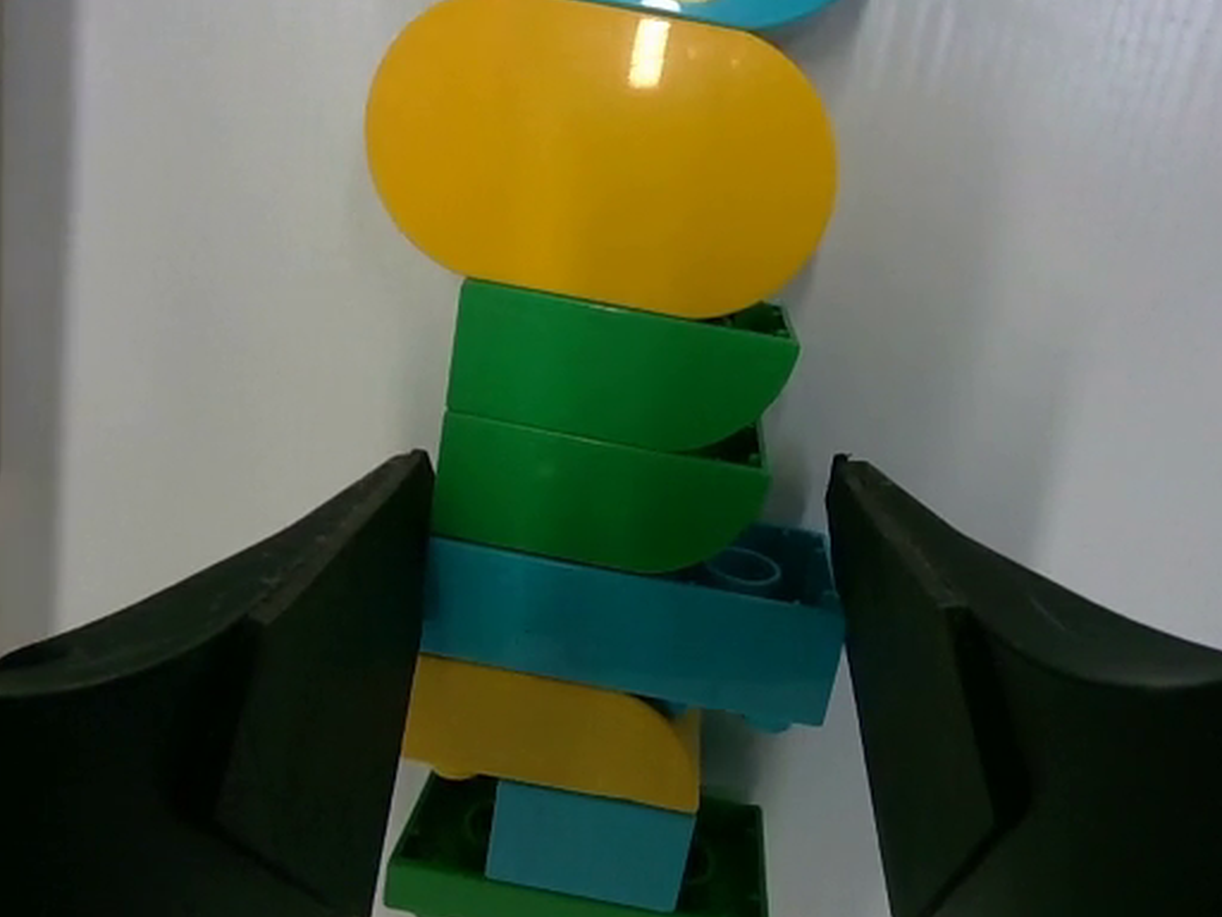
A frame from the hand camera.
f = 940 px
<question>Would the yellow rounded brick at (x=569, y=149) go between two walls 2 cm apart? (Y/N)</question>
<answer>N</answer>
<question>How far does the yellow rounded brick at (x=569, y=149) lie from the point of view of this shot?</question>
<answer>12.1 cm</answer>
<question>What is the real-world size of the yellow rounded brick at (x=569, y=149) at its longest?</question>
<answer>6.2 cm</answer>
